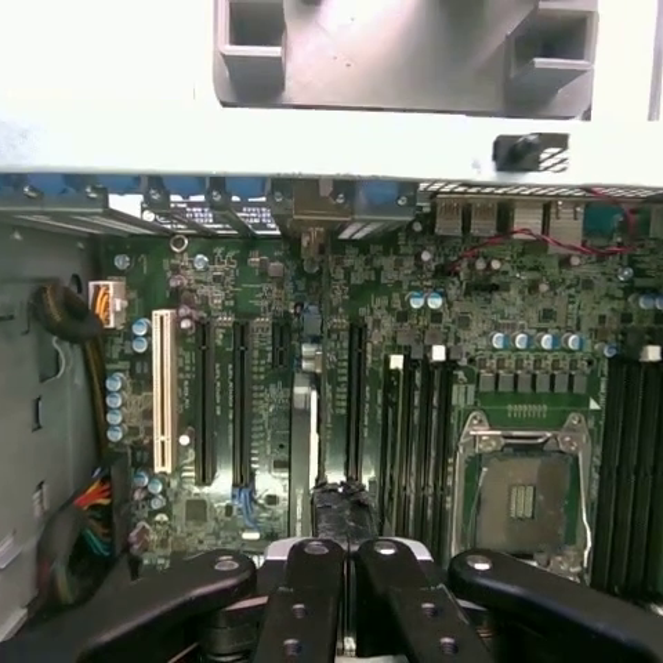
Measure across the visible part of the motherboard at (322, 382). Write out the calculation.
True size ≈ 27.9 cm
Endpoints: (108, 378), (624, 390)
Size in the image = sqrt((624 - 108)^2 + (390 - 378)^2) = 516 px
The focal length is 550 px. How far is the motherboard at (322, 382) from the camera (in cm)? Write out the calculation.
Depth = focal length * true size / size in the image = 550 * 27.9 / 516 = 29.7 cm
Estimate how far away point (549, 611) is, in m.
0.09
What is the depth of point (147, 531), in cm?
30.0
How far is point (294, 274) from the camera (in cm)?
28.9
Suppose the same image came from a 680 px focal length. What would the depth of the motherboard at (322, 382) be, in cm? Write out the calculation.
Depth = focal length * true size / size in the image = 680 * 27.9 / 516 = 36.8 cm
